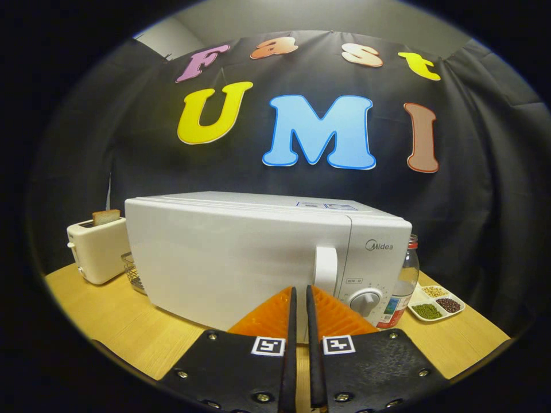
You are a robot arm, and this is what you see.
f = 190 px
The distance between the lens and the surface at (189, 109) is 63 centimeters.
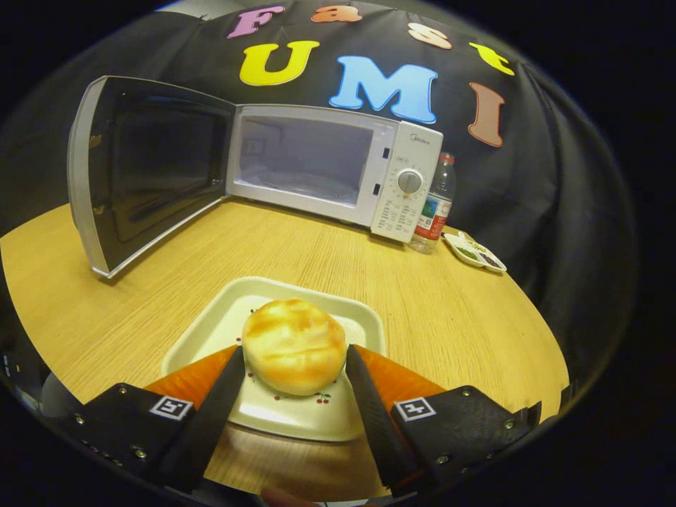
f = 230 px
The distance between the lens and the light wooden table near (125, 309) is 14 centimeters.
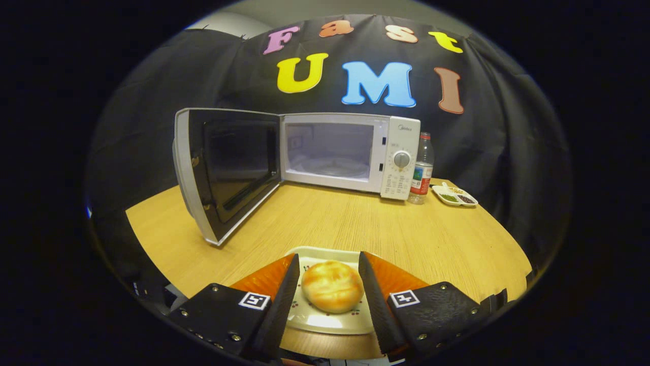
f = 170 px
The distance between the lens and the surface at (428, 103) is 57 centimeters.
